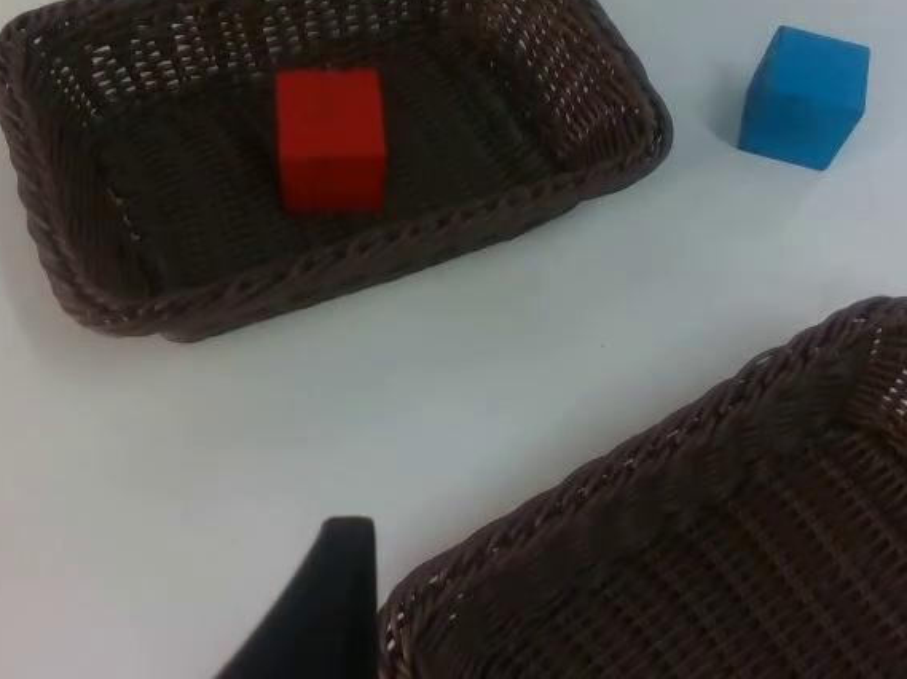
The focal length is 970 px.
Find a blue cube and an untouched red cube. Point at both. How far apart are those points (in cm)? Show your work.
Blue cube: at (808, 85), depth ≈ 50.8 cm
Untouched red cube: at (327, 109), depth ≈ 45.7 cm
Difference in the image plane ≈ 24.5 cm
Depth difference = 50.8 - 45.7 = 5.1 cm
Total distance = √(difference in the image plane² + depth difference²) = √(24.5² + 5.1²) = 25.0 cm
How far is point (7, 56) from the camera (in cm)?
46.0
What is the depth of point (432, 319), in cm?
48.4
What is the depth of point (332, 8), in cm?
52.5
